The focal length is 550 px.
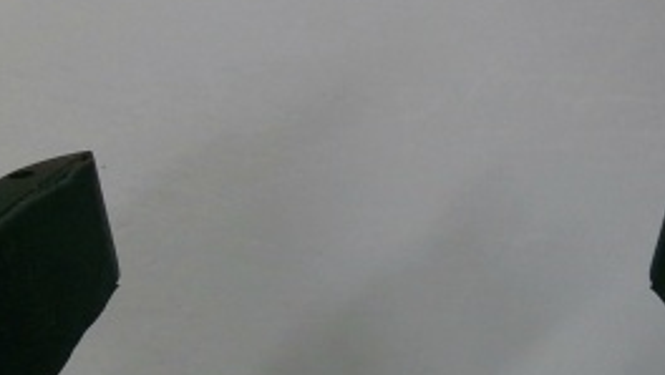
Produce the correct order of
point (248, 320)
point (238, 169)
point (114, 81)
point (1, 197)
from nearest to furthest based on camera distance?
point (1, 197) < point (248, 320) < point (238, 169) < point (114, 81)

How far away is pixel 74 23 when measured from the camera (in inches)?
8.68

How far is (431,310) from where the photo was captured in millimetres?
156

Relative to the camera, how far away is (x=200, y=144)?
0.620 ft

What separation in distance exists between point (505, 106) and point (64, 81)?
159 millimetres

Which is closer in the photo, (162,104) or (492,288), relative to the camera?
(492,288)

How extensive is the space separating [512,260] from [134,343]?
0.373ft

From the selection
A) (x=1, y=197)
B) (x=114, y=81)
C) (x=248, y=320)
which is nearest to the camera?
(x=1, y=197)

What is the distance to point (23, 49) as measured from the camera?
0.215 meters

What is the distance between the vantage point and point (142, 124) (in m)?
0.195

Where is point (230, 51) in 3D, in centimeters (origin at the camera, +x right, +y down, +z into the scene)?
(-3.8, -5.1, 21.0)

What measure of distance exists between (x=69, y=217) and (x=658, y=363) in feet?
0.497

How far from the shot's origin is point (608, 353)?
0.148m

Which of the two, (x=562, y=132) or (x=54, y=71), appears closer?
(x=562, y=132)

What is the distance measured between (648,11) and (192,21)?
0.177 metres

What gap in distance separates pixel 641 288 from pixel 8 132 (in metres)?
0.213

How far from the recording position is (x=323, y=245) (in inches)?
6.63

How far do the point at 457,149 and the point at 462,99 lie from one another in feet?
0.070

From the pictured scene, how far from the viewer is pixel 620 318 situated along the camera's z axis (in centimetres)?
15.3

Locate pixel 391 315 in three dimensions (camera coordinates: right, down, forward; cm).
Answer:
(1.7, 3.7, 15.6)

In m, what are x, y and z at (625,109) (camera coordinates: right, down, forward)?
(0.103, -0.027, 0.189)

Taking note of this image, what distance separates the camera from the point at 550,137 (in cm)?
18.5
